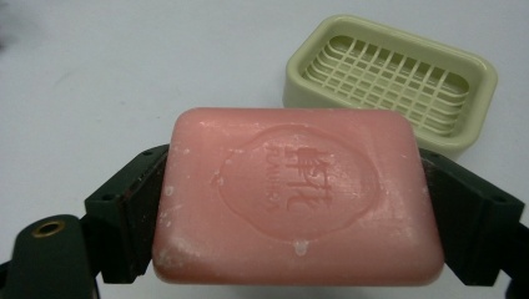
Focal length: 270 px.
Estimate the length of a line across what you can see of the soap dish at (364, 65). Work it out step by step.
Real size: about 12.1 cm
Edge pixels: (294, 54), (486, 111)
Apparent size = sqrt((486 - 294)^2 + (111 - 54)^2) = 200 px
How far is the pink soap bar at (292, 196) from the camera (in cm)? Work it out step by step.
Real size: about 7.1 cm
Edge pixels: (163, 195), (429, 198)
Apparent size = sqrt((429 - 163)^2 + (198 - 195)^2) = 266 px
Distance from the camera = focal length * real size / apparent size = 270 * 7.1 / 266 = 7.2 cm
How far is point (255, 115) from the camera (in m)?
0.08
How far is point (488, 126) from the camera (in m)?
0.19
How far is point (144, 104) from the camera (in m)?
0.22
